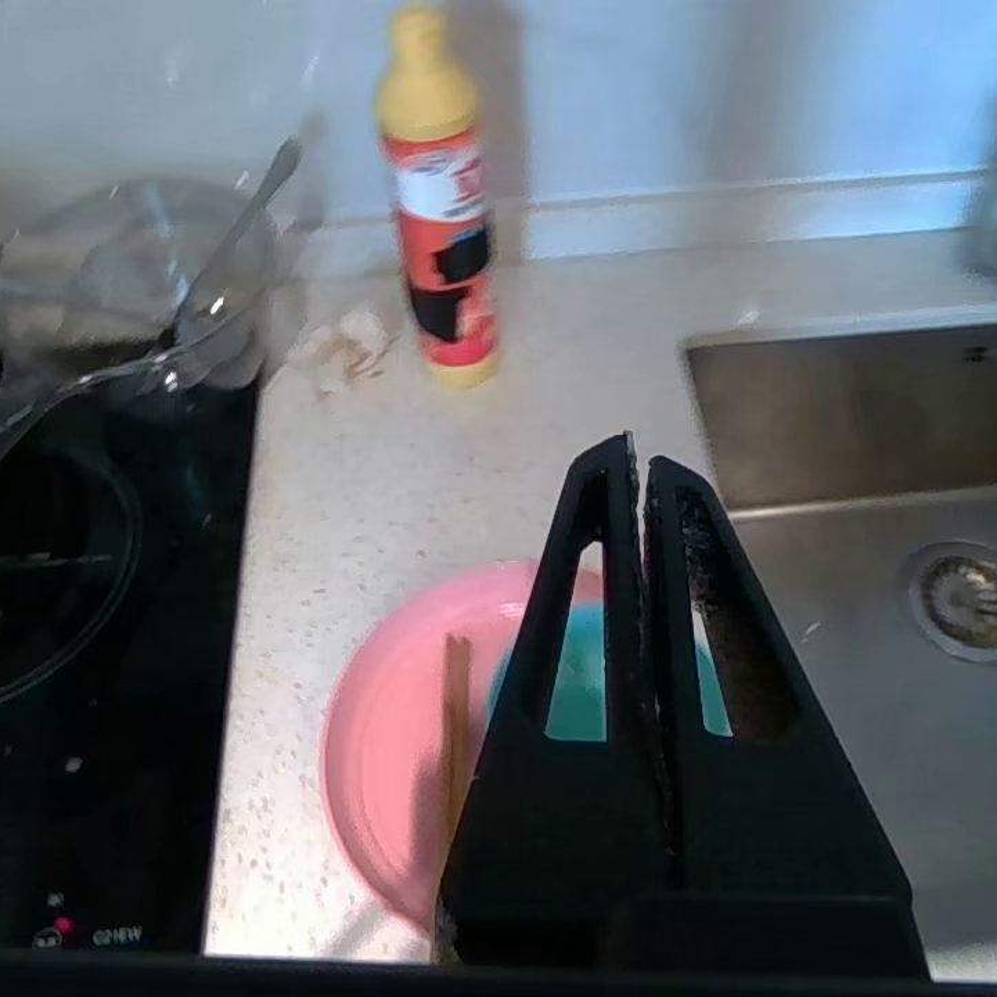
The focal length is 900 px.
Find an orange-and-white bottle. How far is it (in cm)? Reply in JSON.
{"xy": [427, 101], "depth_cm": 45.9}
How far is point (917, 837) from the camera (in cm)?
65.4
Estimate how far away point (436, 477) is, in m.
0.601
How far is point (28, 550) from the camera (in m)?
0.567
